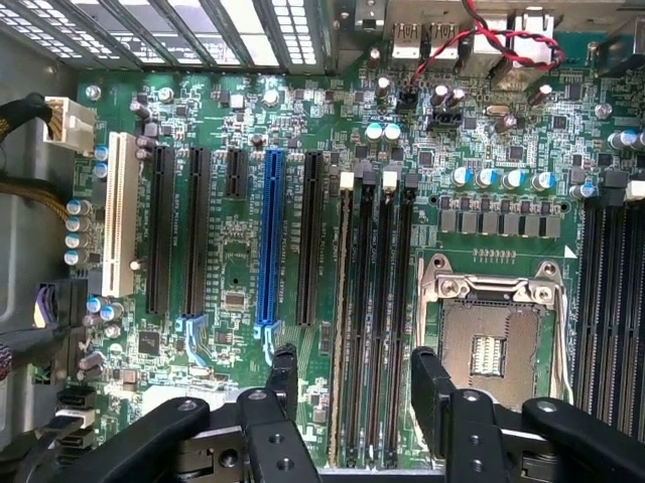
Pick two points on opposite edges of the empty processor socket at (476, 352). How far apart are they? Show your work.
Physical size ≈ 4.7 cm
Edge pixels: (442, 350), (535, 358)
Size in the image = √((535 - 442)² + (358 - 350)²) = 93 px
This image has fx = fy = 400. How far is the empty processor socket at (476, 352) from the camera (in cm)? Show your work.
Distance = focal length × physical size / size in the image = 400 × 4.7 / 93 = 20.2 cm
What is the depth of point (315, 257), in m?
0.20
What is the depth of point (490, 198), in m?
0.20
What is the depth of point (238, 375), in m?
0.21
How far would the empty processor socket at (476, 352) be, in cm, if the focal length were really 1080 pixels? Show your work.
Distance = focal length × physical size / size in the image = 1080 × 4.7 / 93 = 54.6 cm
